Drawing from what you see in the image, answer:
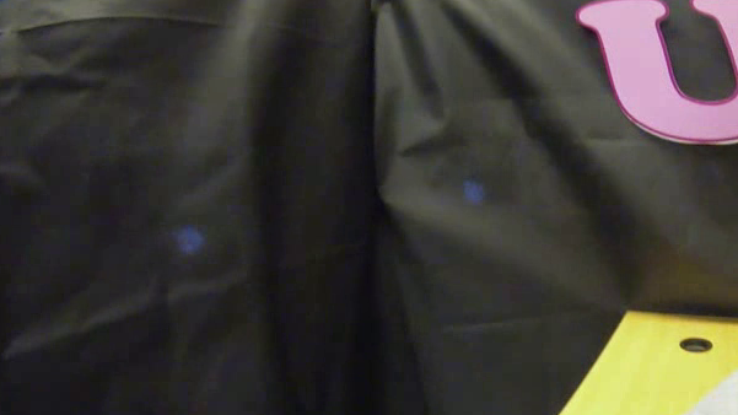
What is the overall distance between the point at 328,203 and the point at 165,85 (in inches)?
12.02

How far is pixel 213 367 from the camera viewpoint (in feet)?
1.22

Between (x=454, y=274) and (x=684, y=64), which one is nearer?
(x=684, y=64)

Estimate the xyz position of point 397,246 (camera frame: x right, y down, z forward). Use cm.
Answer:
(5.2, 8.0, 71.9)

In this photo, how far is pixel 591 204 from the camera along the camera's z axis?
1.899 feet

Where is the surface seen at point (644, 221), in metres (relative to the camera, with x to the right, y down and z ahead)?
(0.438, 0.001, 0.526)

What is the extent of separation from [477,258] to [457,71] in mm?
389

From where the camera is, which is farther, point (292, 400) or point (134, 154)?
point (292, 400)

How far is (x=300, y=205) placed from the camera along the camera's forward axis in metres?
0.52

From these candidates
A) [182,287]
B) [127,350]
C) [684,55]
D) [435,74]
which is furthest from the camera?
[435,74]

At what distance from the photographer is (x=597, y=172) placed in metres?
0.57

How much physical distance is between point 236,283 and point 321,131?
28.5cm

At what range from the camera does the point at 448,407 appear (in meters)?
0.70

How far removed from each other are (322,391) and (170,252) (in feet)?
0.98

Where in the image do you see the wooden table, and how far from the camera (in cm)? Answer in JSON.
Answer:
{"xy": [628, 404], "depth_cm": 32.1}

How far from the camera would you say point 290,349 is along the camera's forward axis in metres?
0.46

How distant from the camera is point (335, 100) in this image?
0.62 metres

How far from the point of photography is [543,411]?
1.989 feet
